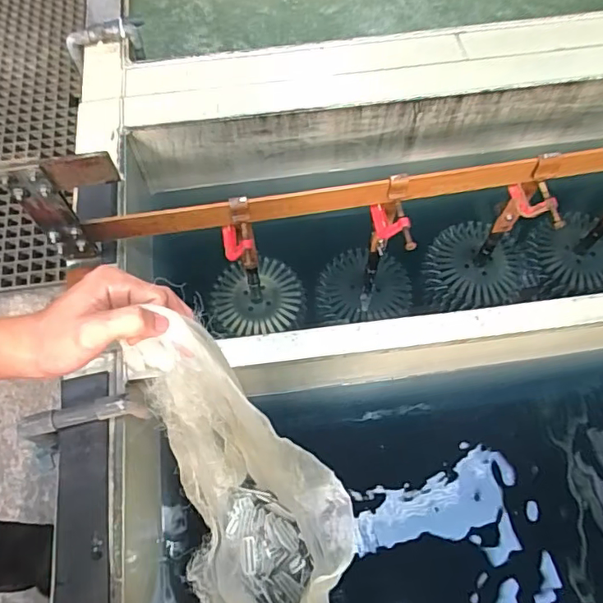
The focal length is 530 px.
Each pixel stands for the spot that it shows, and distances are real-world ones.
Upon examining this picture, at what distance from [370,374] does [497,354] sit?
23.8 centimetres

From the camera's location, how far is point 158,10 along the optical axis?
1342 millimetres

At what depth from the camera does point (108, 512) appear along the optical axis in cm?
76.8

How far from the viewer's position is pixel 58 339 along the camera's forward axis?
34.7 cm

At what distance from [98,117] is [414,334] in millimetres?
774

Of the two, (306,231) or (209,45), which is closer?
(209,45)

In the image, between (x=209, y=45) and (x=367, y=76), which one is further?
(x=209, y=45)

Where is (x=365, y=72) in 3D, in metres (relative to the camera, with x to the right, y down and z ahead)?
(0.138, -0.492, 1.138)

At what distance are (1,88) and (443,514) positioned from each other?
187.5cm

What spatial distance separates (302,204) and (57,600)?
67.4 centimetres

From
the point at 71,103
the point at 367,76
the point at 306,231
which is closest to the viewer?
the point at 367,76

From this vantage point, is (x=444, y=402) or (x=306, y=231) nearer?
(x=444, y=402)

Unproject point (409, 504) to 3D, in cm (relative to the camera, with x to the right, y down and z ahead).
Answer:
(21.0, 39.7, 105.7)

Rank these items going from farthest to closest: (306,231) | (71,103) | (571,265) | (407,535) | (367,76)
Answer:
(71,103) → (306,231) → (571,265) → (367,76) → (407,535)

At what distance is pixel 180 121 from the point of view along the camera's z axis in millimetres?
1070

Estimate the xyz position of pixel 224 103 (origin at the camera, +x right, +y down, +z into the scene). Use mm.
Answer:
(-161, -413, 1100)

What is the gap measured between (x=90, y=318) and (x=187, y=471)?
35.3cm

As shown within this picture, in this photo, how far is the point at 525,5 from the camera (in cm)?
132.8

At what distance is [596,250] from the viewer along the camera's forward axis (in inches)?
49.44

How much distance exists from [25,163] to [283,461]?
0.51 metres

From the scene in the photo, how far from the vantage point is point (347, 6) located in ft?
4.39

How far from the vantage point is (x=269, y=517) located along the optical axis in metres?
0.96

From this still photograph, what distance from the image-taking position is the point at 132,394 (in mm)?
805
